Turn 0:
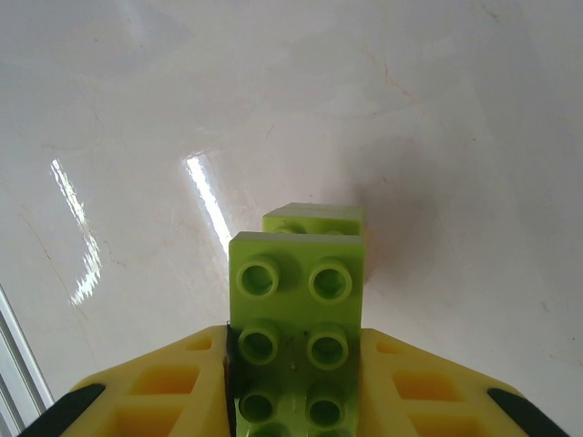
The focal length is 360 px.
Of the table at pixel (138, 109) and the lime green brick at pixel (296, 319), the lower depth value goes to the lime green brick.
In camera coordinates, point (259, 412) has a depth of nine centimetres.
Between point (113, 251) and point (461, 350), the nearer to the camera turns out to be point (461, 350).
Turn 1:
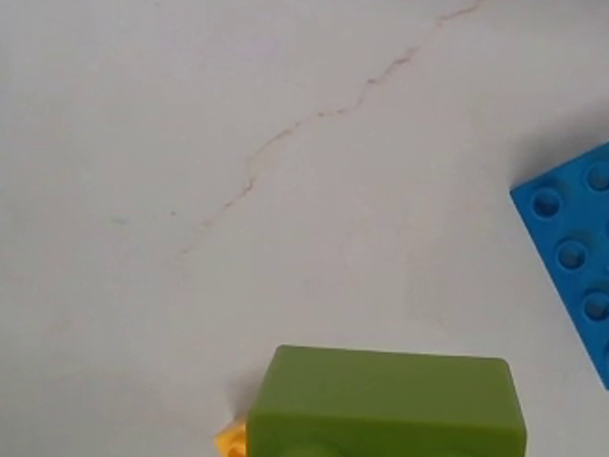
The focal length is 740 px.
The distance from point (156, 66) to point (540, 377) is sixteen centimetres.
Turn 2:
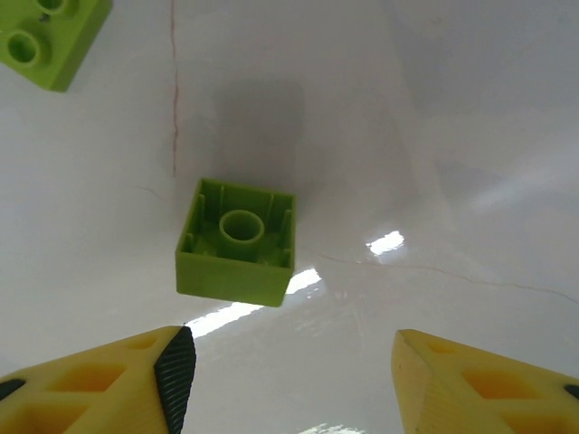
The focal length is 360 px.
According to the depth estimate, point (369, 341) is fourteen centimetres from the camera.
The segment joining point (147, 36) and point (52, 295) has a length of ten centimetres.
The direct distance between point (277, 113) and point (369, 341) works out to ten centimetres.
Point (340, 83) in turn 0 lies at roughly eighteen centimetres from the camera.
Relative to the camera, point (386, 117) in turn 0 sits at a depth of seventeen centimetres.
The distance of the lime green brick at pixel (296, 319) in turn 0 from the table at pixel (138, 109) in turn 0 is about eighteen centimetres.
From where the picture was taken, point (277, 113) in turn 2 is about twelve centimetres away.
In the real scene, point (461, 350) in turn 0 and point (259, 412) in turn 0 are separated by fourteen centimetres, point to point.
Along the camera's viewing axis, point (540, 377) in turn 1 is twenty-two centimetres out.
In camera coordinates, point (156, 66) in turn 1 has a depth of twenty-five centimetres.
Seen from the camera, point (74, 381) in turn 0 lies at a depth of twenty-six centimetres.
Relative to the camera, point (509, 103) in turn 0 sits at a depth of sixteen centimetres.
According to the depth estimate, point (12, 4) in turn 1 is twenty-six centimetres from the camera.
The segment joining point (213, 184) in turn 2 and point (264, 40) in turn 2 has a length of five centimetres.
